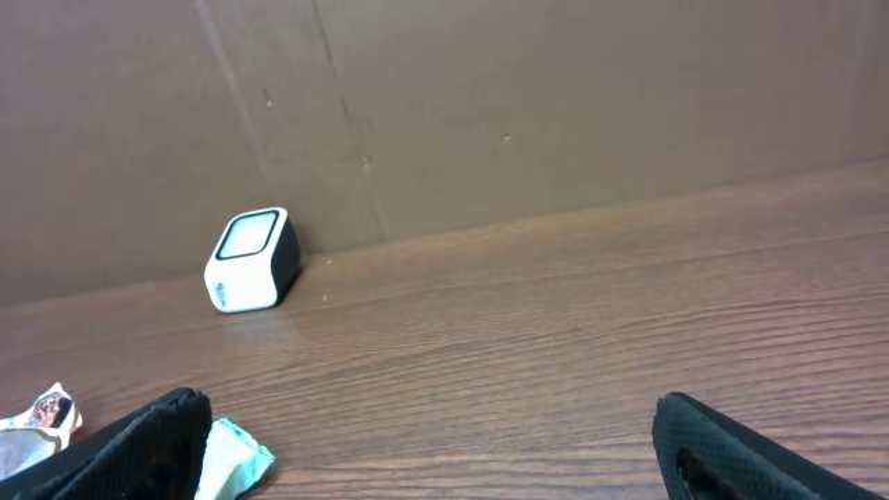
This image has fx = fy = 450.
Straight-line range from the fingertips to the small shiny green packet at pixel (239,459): 0.27 m.
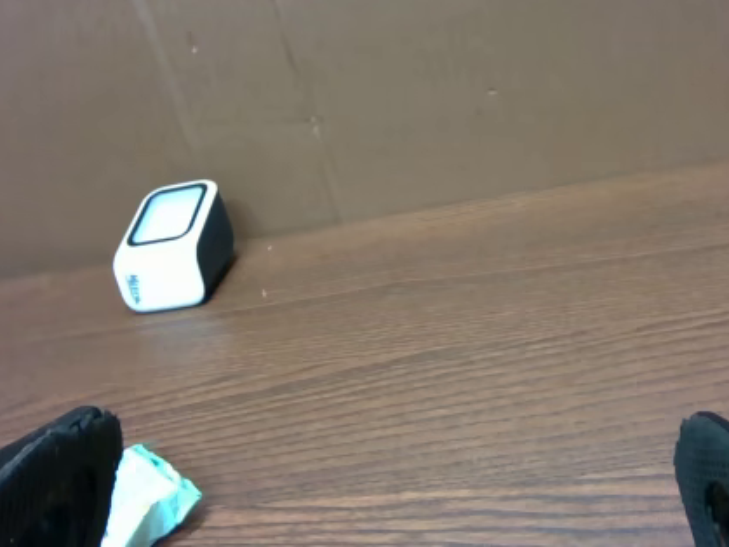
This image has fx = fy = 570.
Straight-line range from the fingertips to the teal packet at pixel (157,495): 0.27 m.
